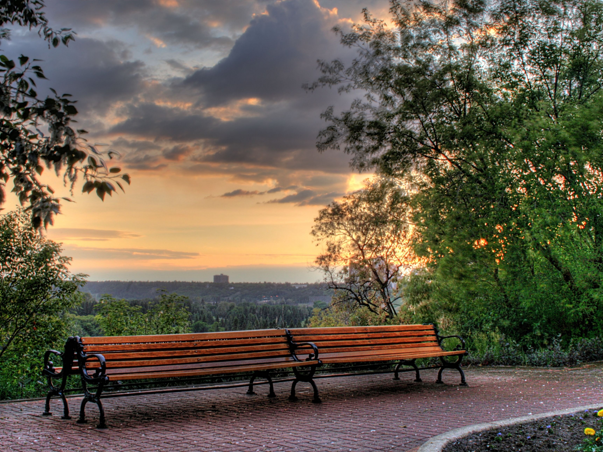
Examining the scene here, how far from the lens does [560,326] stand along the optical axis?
1115 cm

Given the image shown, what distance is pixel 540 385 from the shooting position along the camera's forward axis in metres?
7.31

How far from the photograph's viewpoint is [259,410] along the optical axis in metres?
5.57

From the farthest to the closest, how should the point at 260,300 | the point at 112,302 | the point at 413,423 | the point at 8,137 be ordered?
the point at 260,300
the point at 112,302
the point at 413,423
the point at 8,137

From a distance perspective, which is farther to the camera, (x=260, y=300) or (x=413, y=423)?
(x=260, y=300)

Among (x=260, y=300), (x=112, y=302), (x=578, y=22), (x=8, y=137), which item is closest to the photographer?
(x=8, y=137)

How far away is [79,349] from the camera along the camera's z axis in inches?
195

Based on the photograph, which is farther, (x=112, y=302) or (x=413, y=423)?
(x=112, y=302)

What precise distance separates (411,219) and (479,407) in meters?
11.4

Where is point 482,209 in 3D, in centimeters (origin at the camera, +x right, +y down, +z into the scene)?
(458, -42, 1207)

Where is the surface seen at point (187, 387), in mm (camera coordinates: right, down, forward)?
(-1504, 2150, 6416)

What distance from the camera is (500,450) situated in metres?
3.71

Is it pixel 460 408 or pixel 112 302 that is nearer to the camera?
pixel 460 408

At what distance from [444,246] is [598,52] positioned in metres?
6.22

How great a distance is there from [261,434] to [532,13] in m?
12.9

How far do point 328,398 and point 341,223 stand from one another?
19275 millimetres

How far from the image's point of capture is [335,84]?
15.1 m

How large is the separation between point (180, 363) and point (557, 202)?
9.04m

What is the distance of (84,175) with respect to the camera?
2.37 meters

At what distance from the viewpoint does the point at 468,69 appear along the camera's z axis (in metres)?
13.2

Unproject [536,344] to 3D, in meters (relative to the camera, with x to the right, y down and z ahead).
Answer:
(5.38, 2.72, 10.90)

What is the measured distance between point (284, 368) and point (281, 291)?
18899 mm

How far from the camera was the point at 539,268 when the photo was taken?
438 inches
